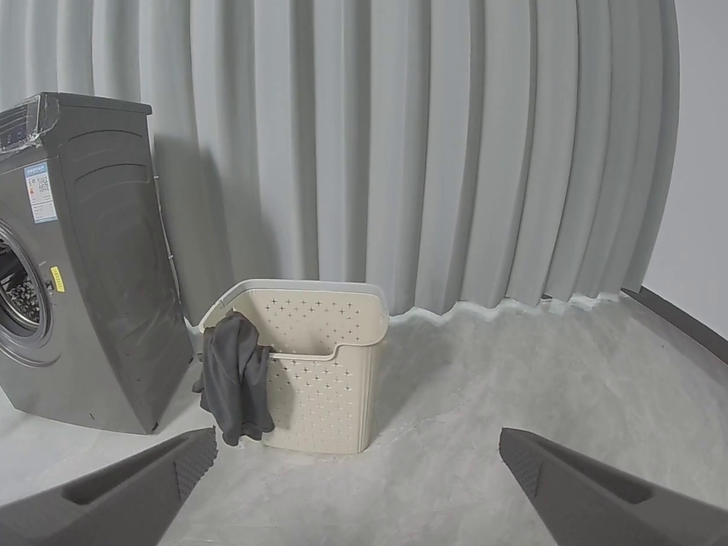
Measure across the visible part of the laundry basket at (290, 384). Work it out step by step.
Physical span: about 42.3 cm
Opposite edges: (288, 448), (295, 281)
Apparent span = sqrt((295 - 288)^2 + (448 - 281)^2) = 167 px
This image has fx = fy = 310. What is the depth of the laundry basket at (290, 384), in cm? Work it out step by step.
Distance from the camera = focal length * physical span / apparent span = 310 * 42.3 / 167 = 78.5 cm
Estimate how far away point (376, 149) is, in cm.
101.3
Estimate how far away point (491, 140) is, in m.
1.003
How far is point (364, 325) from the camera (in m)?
0.795
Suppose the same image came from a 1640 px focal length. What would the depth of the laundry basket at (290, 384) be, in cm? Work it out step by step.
Distance from the camera = focal length * physical span / apparent span = 1640 * 42.3 / 167 = 415.4 cm
